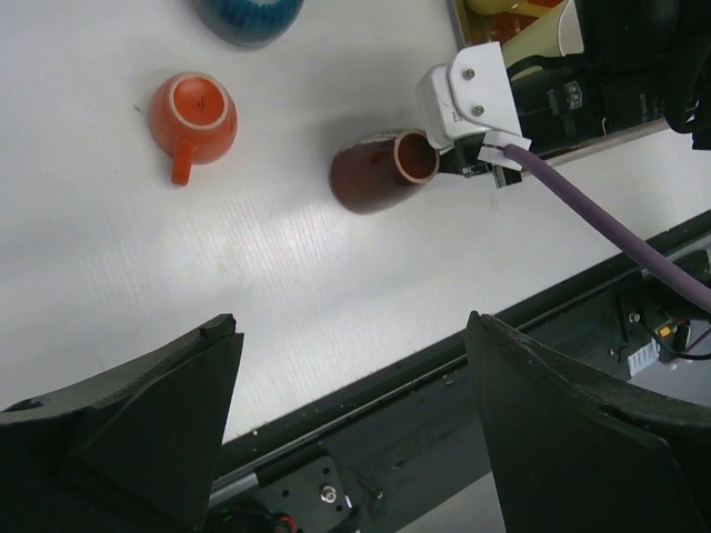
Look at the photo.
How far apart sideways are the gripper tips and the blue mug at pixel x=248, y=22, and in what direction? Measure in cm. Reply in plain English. 8 centimeters left, approximately.
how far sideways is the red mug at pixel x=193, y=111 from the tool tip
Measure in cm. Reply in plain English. Just about 11 centimeters left.
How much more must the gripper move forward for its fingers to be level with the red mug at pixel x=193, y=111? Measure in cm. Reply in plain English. About 19 centimeters along the axis.
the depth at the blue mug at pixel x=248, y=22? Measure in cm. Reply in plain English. Roughly 31 centimeters.
